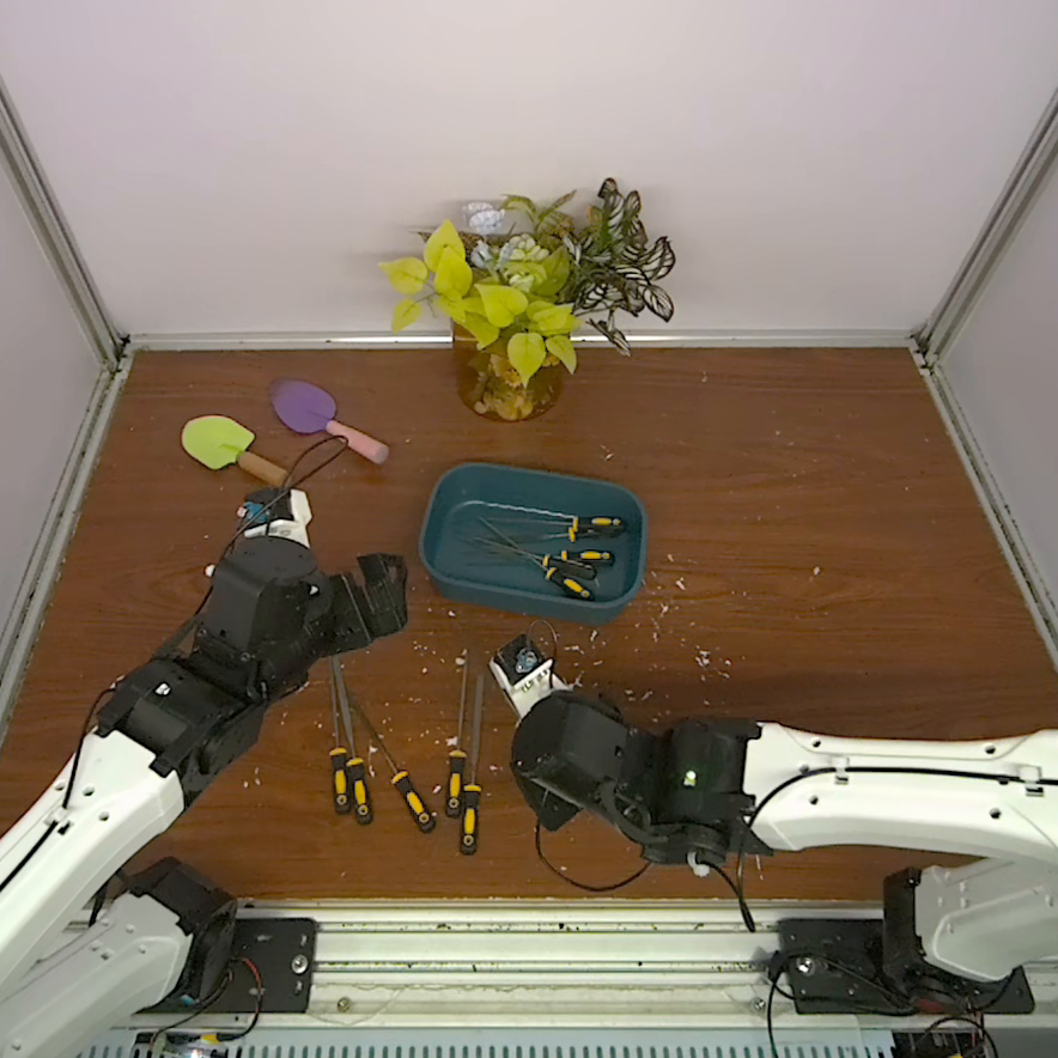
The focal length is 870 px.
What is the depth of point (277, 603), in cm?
59.1
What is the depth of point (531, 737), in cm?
60.7
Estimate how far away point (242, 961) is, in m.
0.75
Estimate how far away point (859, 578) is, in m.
1.01
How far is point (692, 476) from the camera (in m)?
1.09
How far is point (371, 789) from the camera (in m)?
0.85
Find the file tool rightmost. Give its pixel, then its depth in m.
(593, 524), 1.010 m
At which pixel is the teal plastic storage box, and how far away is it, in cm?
(547, 549), 100.9 cm
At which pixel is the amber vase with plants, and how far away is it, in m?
(510, 353), 0.965 m
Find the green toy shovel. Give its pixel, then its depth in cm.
(216, 442), 113.4 cm
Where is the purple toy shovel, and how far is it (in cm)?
(304, 407), 117.1 cm
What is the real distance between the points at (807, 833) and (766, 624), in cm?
46.1
